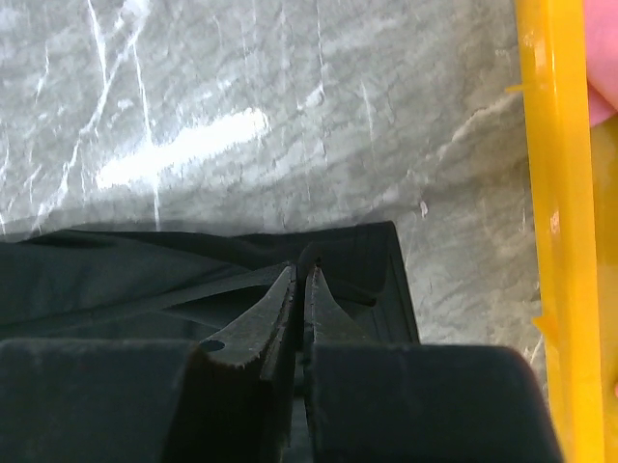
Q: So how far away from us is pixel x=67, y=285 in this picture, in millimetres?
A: 240
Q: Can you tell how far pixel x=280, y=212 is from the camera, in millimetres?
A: 217
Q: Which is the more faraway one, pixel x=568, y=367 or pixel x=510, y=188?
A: pixel x=510, y=188
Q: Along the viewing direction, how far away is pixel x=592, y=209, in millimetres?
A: 138
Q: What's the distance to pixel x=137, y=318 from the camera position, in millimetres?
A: 242
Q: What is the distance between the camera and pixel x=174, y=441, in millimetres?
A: 32
